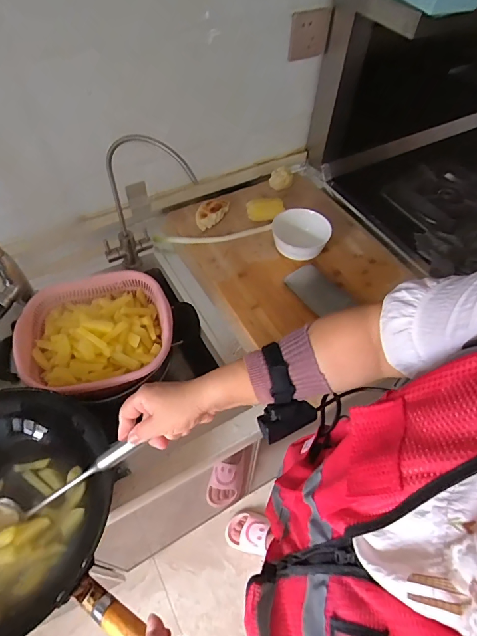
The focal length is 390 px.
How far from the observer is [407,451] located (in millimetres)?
279

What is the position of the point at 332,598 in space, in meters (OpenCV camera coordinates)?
(0.077, 0.230, 0.329)

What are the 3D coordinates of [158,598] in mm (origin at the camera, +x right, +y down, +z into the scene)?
(-220, 770, 1098)

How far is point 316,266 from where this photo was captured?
82.4cm

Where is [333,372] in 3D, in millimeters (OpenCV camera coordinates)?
(114, 65, 474)

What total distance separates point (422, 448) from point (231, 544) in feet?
3.597

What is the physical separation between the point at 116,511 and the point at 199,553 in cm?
72.3

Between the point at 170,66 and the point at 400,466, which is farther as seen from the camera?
the point at 170,66

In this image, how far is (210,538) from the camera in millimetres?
1201

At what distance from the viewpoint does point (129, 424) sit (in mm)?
495

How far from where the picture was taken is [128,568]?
110.4 centimetres

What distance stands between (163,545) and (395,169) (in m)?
1.235

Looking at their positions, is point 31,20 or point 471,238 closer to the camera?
point 31,20

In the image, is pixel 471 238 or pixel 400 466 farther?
pixel 471 238

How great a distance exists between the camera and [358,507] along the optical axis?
0.319m

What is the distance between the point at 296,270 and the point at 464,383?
1.868 ft

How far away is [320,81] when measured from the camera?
2.912ft

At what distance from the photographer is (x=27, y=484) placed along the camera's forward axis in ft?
1.934

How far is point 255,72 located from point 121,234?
0.437m

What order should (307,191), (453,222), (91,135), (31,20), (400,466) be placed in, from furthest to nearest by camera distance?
(307,191) → (453,222) → (91,135) → (31,20) → (400,466)

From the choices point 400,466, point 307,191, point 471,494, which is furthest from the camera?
point 307,191

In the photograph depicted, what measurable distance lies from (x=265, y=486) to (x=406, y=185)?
0.970m

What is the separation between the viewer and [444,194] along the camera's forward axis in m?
0.950
